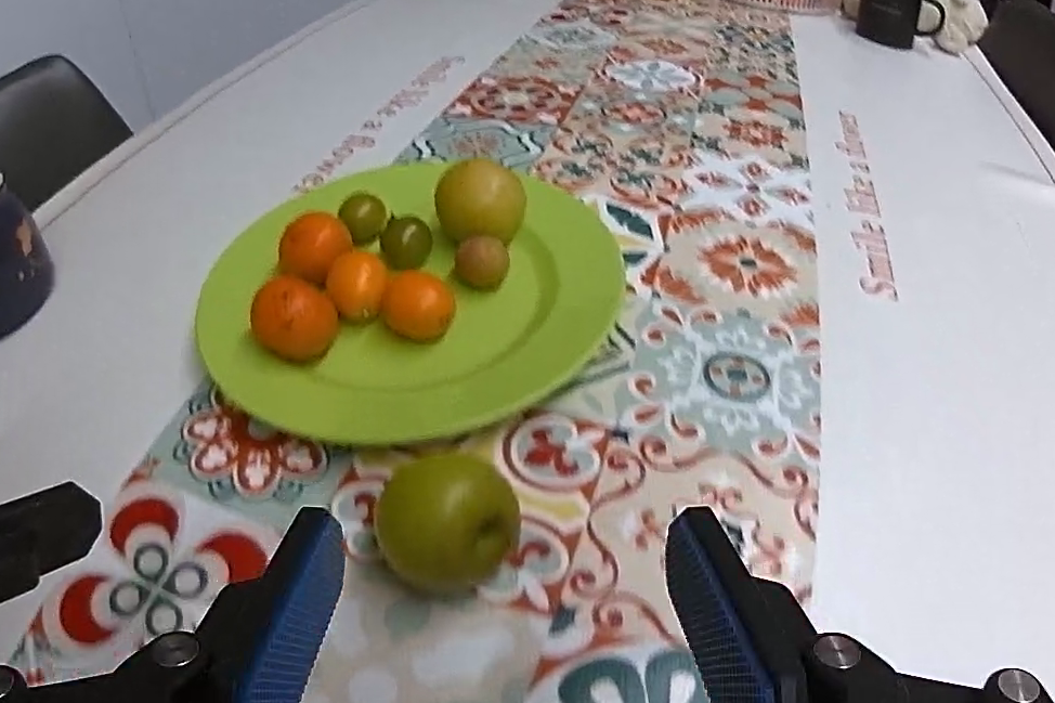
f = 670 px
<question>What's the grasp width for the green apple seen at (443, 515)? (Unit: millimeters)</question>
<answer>48 millimeters</answer>
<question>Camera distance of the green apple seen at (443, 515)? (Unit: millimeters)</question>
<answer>204 millimeters</answer>
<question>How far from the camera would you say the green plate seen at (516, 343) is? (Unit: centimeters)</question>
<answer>31 centimeters</answer>
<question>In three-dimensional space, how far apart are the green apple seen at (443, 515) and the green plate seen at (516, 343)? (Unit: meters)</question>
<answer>0.12 meters</answer>
